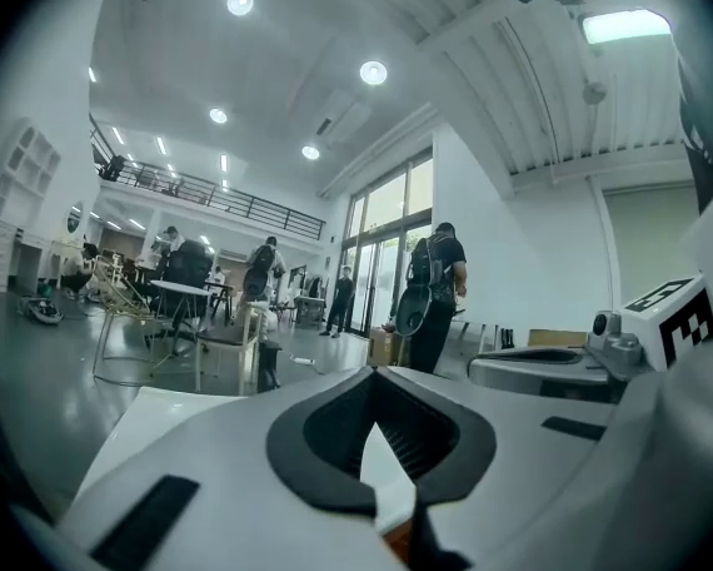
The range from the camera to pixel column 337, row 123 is 3.85 meters.
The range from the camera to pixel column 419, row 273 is 1.63 meters.
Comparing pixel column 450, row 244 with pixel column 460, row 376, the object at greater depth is pixel column 460, row 376.
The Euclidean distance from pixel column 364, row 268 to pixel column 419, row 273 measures 3.17 meters.
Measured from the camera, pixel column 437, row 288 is 1.53 meters away.
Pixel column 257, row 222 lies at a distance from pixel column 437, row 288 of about 5.47 meters.
